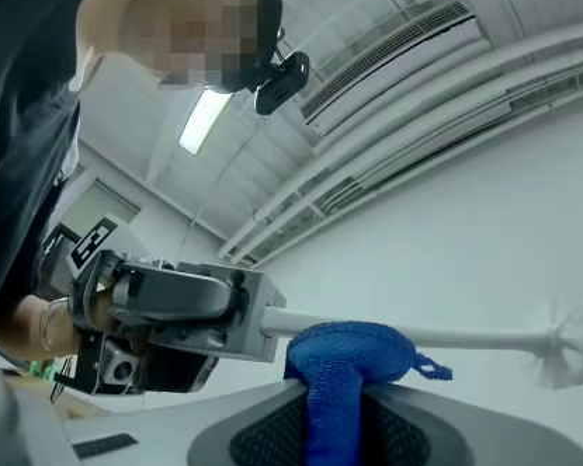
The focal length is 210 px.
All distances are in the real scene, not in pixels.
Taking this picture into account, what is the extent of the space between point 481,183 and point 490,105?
1.875 ft

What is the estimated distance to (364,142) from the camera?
4.716 feet

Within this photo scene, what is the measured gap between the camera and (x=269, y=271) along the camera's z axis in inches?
95.06

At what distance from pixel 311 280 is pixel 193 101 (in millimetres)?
1850

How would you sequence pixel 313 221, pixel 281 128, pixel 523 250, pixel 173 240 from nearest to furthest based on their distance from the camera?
pixel 523 250, pixel 281 128, pixel 313 221, pixel 173 240

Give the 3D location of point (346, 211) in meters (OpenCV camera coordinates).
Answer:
(0.446, -0.189, 1.730)

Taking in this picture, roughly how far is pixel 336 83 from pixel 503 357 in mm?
1691

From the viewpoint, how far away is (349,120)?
1.360 metres

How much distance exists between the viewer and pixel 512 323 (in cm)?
44.2

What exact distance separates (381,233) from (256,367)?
1.410m

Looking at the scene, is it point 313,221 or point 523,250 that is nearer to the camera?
point 523,250

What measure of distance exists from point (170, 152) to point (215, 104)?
1.030 m

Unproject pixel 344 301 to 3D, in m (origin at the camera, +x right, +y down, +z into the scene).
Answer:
(0.317, 0.411, 1.207)

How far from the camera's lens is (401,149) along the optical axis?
4.474 feet

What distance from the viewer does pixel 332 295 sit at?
133.3 centimetres

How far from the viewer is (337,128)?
1424 mm

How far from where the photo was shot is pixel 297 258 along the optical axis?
206.2cm

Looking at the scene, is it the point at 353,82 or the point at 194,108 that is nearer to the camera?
the point at 353,82

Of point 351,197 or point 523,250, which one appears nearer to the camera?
point 523,250

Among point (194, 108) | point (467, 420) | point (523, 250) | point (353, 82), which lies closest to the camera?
point (467, 420)

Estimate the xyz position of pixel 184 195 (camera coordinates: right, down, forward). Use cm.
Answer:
(-129.7, -47.2, 257.8)

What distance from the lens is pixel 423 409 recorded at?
0.159 ft

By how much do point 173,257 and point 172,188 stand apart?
82.3 cm
